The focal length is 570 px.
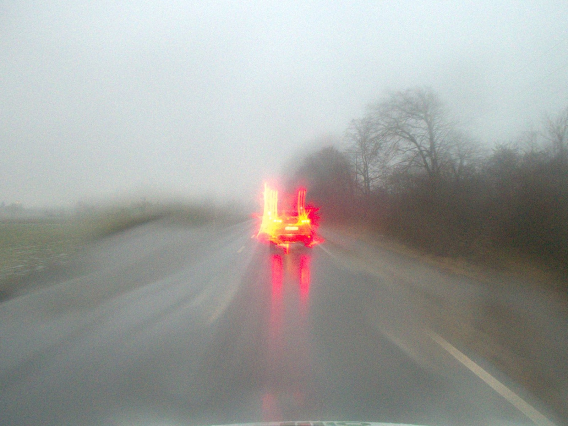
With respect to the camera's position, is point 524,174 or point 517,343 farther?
point 524,174

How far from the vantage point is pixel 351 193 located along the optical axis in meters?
57.5

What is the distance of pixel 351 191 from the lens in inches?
2253

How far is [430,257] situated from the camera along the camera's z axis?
22.1 meters

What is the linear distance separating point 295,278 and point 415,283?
30.6 ft

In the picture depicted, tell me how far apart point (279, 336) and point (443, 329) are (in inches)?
89.6

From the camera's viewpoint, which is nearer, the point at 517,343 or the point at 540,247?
the point at 517,343

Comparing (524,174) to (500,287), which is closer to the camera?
(500,287)

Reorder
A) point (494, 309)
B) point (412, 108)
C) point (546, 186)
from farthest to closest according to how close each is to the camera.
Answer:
1. point (412, 108)
2. point (546, 186)
3. point (494, 309)

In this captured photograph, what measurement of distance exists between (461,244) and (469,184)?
90.1 inches

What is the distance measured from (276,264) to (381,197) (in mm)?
17160

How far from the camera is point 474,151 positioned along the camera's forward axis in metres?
37.0

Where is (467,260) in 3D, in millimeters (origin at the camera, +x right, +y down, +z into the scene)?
(6221, 1546, 19373)

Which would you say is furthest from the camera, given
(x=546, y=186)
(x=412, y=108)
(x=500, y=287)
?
(x=412, y=108)

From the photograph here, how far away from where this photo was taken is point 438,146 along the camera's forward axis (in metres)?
39.8

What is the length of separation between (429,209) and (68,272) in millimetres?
16331

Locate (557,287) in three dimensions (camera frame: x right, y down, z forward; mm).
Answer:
(6068, 1585, 12622)

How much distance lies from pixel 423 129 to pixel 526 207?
938 inches

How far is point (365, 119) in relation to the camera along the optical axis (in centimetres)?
4136

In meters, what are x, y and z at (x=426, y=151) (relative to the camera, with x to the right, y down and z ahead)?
(10.00, -4.14, 40.03)

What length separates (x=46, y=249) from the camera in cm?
3989

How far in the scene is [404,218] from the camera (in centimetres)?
3010

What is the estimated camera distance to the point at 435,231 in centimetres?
2497
